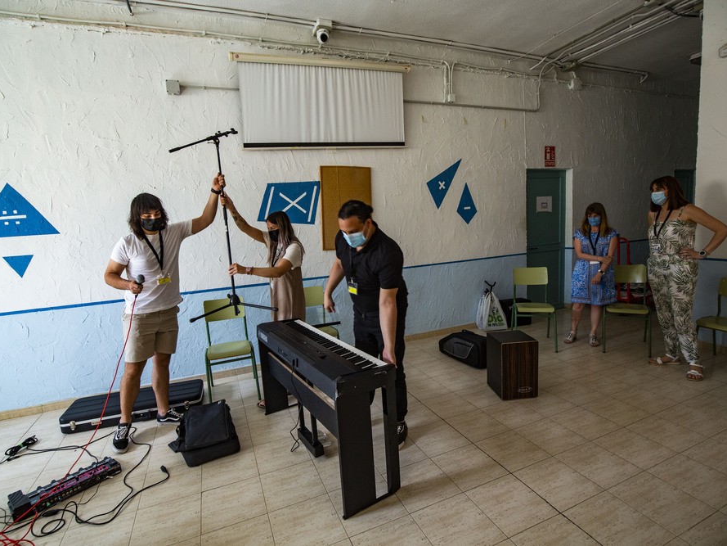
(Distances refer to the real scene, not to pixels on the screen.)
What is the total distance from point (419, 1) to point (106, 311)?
3751 mm

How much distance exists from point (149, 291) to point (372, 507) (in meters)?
1.93

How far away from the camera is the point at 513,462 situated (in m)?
2.34

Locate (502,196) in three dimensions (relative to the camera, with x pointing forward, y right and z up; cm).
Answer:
(502, 170, 93)

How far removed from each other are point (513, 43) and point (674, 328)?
3.31 metres

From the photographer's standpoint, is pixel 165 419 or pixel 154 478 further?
pixel 165 419

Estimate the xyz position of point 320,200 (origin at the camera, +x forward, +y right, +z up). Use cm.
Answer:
(401, -42, 72)

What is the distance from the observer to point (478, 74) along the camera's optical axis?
470 centimetres

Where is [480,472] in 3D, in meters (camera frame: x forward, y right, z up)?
(2.26, 0.64, -1.10)

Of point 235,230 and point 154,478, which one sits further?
point 235,230

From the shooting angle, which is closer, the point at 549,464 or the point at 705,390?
the point at 549,464

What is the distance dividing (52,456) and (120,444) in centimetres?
49

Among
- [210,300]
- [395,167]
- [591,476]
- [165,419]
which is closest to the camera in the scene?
[591,476]

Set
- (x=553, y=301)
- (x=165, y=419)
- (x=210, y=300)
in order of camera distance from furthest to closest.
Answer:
(x=553, y=301) > (x=210, y=300) > (x=165, y=419)

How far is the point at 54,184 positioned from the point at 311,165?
214cm

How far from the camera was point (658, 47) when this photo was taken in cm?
483

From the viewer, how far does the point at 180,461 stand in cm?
249

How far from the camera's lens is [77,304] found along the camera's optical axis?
3.29 meters

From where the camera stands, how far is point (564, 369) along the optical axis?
3.64 m

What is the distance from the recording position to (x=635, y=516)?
191 cm

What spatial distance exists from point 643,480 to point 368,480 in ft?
4.72

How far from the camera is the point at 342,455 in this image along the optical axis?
188cm

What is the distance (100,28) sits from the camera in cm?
317
